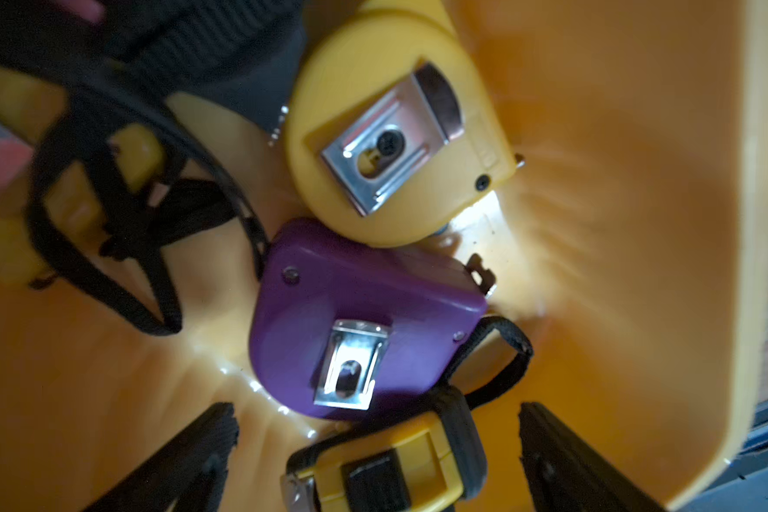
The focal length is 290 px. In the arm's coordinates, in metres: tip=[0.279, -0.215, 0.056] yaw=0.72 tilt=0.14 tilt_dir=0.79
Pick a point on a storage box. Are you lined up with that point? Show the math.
Storage box: at (628, 225)
Where the gripper would land: (367, 397)
Gap right in the picture ≈ 0.068 m
Gap up in the picture ≈ 0.060 m
Picture right, in the arm's axes = (cos(yaw), sin(yaw)) = (cos(0.72), sin(0.72)) = (0.752, 0.659)
Picture up, in the arm's axes = (-sin(yaw), cos(yaw)) = (-0.659, 0.752)
Move = gap right × picture right + gap up × picture up = 0.068 × (0.752, 0.659) + 0.060 × (-0.659, 0.752) = (0.012, 0.090) m
New position = tip + move = (0.279, -0.215) + (0.012, 0.090) = (0.291, -0.125) m
Distance to move = √(0.012² + 0.090²) = 0.091 m
Lined up (within 0.02 m)? 0.091 ≥ 0.02, so no
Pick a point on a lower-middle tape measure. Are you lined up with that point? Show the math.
Lower-middle tape measure: at (381, 472)
Where the gripper would land: (367, 397)
Gap right in the picture ≈ 0.002 m
Gap up in the picture ≈ -0.015 m
Picture right, in the arm's axes = (cos(yaw), sin(yaw)) = (cos(0.72), sin(0.72)) = (0.752, 0.659)
Picture up, in the arm's axes = (-sin(yaw), cos(yaw)) = (-0.659, 0.752)
Move = gap right × picture right + gap up × picture up = 0.002 × (0.752, 0.659) + (-0.015) × (-0.659, 0.752) = (0.011, -0.010) m
New position = tip + move = (0.279, -0.215) + (0.011, -0.010) = (0.290, -0.225) m
Distance to move = √(0.011² + (-0.010)²) = 0.015 m
Lined up (within 0.02 m)? 0.015 < 0.02, so yes
